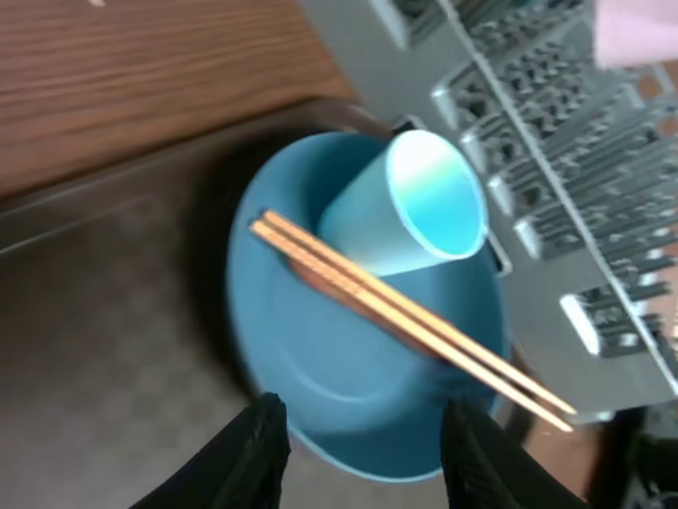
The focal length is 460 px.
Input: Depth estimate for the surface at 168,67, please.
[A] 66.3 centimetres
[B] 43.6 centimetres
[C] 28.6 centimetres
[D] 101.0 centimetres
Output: C
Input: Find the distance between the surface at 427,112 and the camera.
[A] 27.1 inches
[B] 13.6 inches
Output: B
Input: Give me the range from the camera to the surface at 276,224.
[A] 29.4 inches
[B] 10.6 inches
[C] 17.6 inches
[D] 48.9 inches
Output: B
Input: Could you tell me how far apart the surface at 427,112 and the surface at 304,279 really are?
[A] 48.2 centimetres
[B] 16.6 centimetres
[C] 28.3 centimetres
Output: B
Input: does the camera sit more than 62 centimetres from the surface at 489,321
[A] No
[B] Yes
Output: A
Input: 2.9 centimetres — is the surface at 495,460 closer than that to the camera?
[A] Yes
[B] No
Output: B
